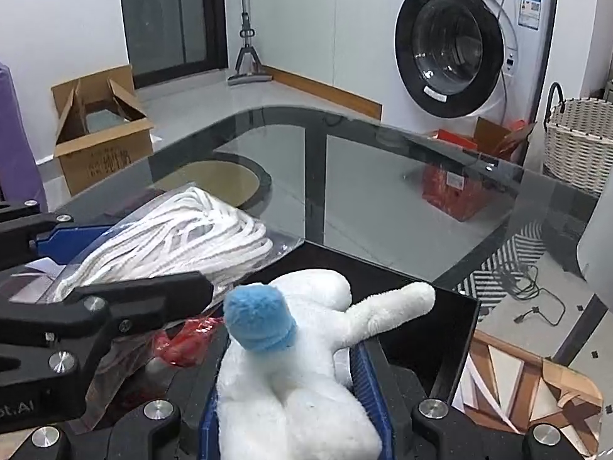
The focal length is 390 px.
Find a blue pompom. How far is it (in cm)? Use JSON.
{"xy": [260, 322], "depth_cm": 8.6}
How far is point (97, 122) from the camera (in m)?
1.149
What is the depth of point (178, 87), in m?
2.140
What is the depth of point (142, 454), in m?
0.062
